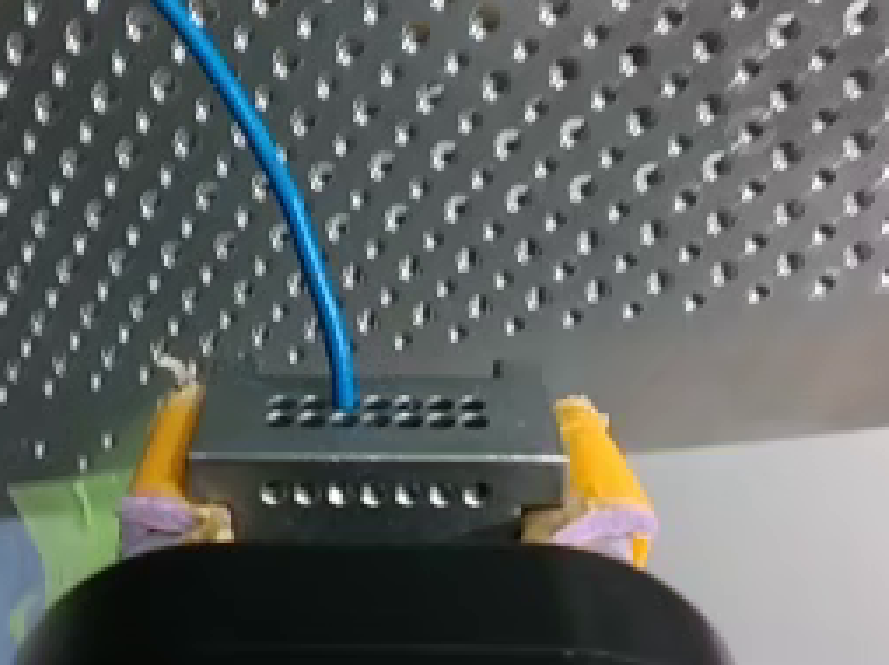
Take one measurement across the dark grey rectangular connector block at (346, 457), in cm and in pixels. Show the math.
True size: about 4.0 cm
Edge pixels: (190, 455), (565, 460)
Size in pixels = sqrt((565 - 190)^2 + (460 - 455)^2) = 375 px
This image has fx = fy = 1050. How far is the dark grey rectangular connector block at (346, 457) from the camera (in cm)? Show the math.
Depth = focal length * true size / size in pixels = 1050 * 4.0 / 375 = 11.2 cm
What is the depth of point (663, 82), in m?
0.309
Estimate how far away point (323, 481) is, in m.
0.113
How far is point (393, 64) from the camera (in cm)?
31.6
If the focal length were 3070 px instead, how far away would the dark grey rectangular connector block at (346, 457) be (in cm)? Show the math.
Depth = focal length * true size / size in pixels = 3070 * 4.0 / 375 = 32.7 cm
